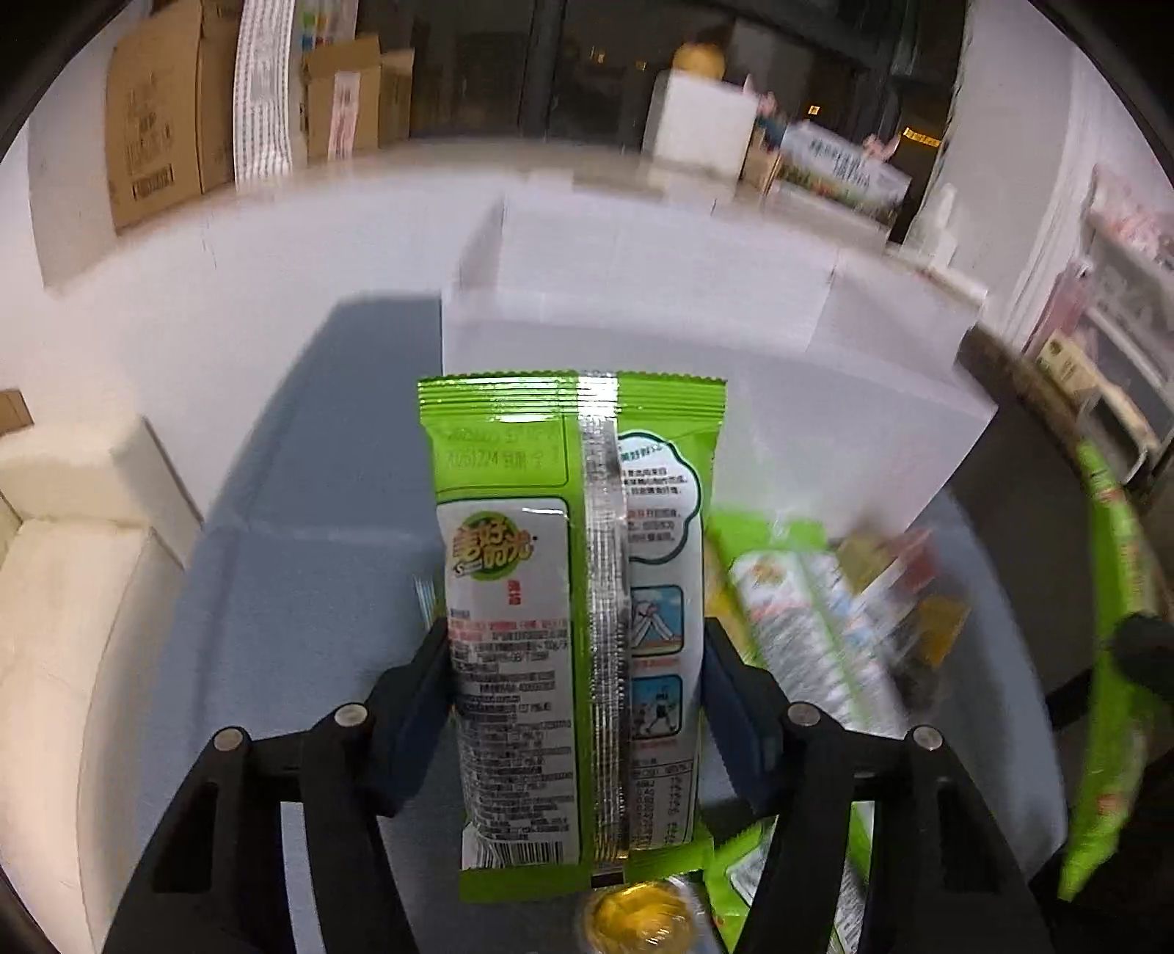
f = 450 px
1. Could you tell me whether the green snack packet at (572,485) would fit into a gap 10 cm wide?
yes
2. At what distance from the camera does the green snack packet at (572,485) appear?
9.9 cm
